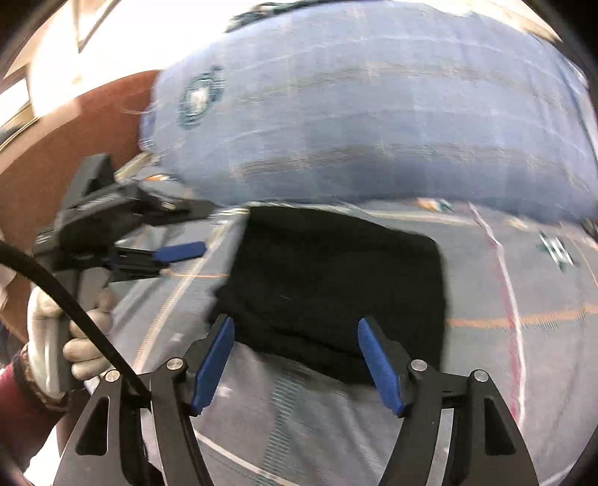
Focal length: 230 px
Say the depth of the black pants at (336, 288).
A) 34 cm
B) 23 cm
B
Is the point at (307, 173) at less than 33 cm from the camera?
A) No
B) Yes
A
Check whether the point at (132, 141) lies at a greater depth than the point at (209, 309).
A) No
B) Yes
B
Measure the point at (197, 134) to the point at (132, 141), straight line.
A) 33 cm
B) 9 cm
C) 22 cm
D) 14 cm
A
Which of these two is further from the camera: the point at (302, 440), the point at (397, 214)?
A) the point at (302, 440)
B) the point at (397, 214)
B
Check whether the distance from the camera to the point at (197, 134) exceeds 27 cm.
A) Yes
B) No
A
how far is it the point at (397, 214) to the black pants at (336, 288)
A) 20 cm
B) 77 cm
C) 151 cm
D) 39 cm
A
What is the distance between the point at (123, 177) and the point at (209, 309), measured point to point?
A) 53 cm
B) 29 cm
A
